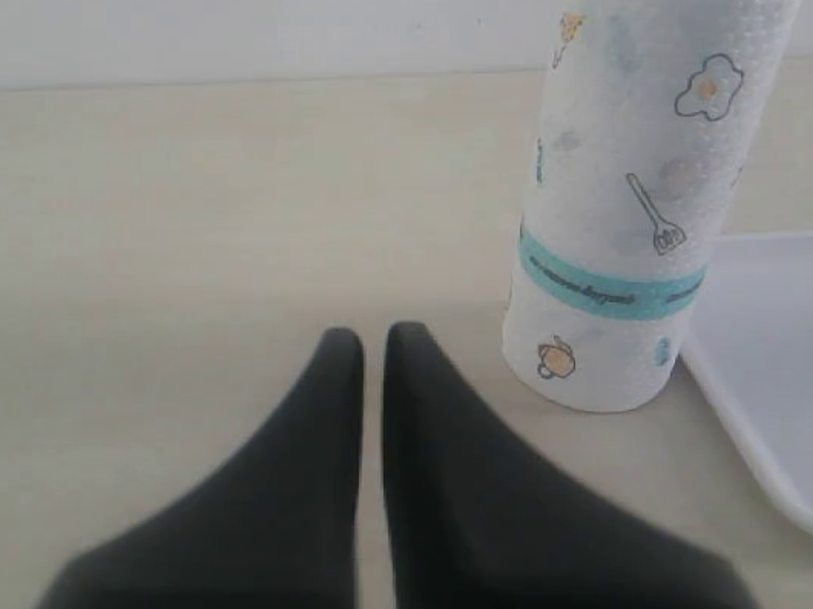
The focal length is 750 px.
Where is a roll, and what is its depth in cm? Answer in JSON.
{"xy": [646, 186], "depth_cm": 27.4}
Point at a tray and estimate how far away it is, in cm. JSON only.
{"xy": [790, 385], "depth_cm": 34.8}
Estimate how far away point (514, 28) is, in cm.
64.4
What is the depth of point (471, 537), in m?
0.060
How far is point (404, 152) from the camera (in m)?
0.547
